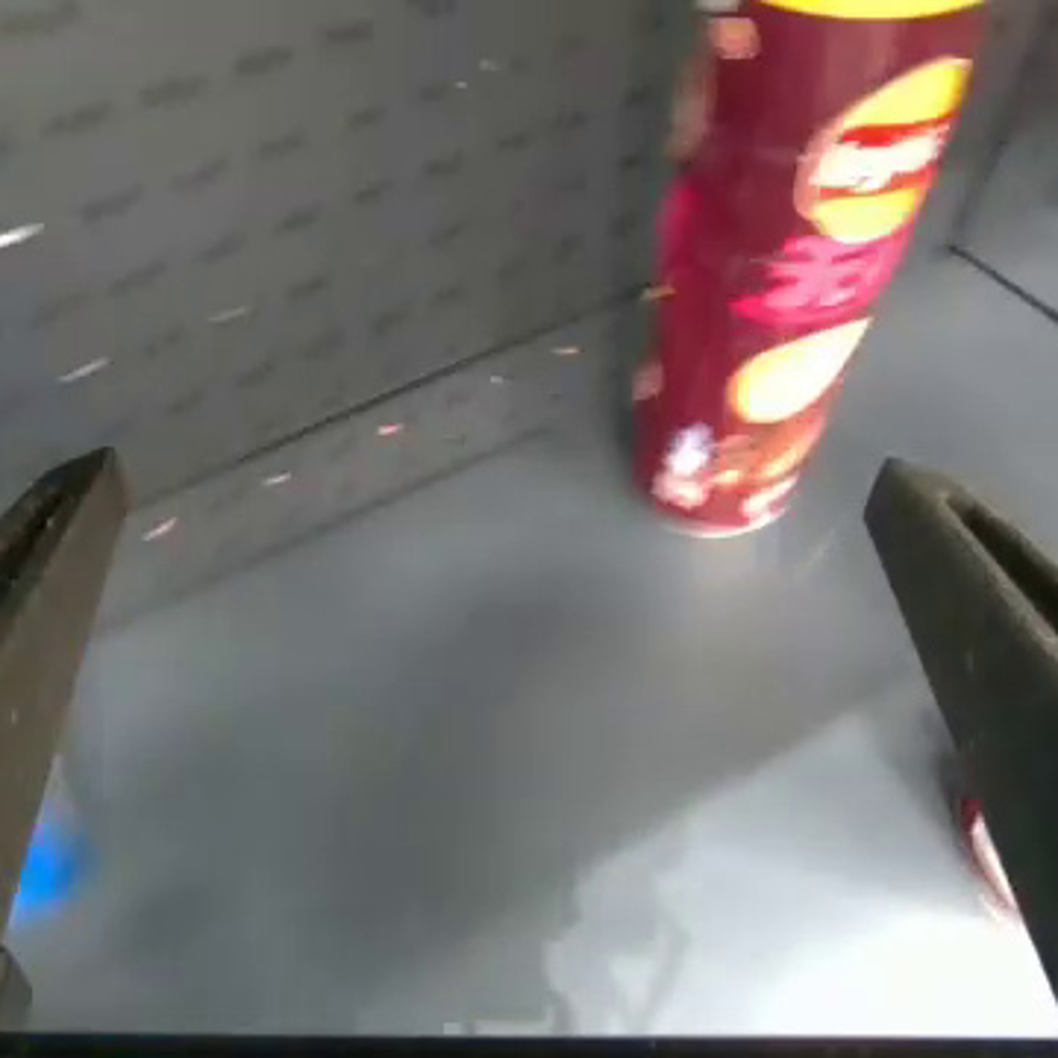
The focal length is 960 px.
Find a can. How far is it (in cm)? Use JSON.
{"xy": [827, 77], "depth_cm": 24.9}
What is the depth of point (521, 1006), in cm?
28.0
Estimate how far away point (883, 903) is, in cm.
29.1
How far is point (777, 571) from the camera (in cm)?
36.6
